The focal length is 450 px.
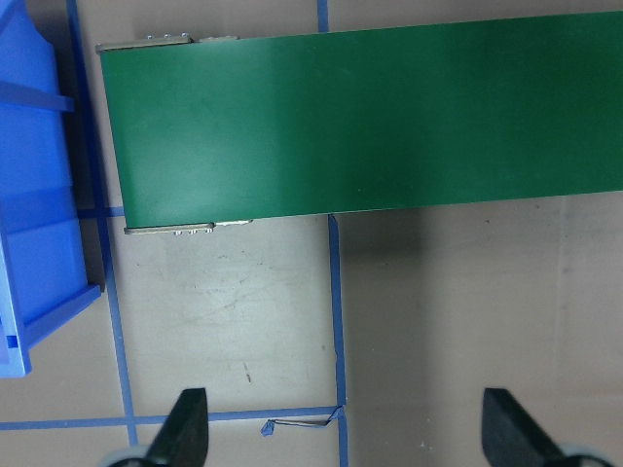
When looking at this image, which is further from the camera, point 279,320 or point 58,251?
point 279,320

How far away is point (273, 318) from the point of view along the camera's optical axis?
48.7cm

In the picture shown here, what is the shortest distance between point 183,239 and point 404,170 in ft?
0.778

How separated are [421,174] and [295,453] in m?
0.346

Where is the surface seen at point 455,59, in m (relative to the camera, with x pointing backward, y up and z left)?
(-0.376, 0.147, -0.118)

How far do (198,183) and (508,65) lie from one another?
0.924 feet

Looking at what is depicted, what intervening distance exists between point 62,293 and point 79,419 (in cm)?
17.5

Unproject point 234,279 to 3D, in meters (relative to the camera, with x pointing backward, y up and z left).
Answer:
(-0.480, -0.047, 0.085)

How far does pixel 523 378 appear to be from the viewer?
0.501 meters

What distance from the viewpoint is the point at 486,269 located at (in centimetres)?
47.8

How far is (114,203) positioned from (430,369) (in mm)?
381

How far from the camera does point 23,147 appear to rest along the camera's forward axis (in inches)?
14.85

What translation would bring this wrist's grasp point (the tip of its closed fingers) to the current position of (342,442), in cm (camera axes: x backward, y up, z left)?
(-35.3, -17.8, -2.0)

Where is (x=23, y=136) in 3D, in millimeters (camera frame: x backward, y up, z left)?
(-377, 83, 243)

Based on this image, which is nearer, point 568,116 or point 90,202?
point 568,116

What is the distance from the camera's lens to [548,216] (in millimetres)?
469

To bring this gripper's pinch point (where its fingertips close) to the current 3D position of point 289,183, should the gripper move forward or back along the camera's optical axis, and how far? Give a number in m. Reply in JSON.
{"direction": "forward", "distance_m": 0.233}

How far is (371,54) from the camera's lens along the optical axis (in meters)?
0.375

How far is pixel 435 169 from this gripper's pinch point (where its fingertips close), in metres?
0.274

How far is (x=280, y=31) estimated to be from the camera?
0.435 m

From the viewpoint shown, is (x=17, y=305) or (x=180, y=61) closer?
(x=17, y=305)

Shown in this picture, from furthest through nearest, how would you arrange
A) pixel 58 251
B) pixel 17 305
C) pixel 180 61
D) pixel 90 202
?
pixel 90 202, pixel 58 251, pixel 180 61, pixel 17 305

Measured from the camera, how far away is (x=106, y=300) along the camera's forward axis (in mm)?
483

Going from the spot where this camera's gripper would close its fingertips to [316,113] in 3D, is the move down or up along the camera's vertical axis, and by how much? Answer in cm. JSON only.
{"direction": "up", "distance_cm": 16.1}

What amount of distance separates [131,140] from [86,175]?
0.352 ft

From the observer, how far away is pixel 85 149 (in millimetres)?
455

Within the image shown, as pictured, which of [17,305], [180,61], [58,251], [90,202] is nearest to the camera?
[17,305]
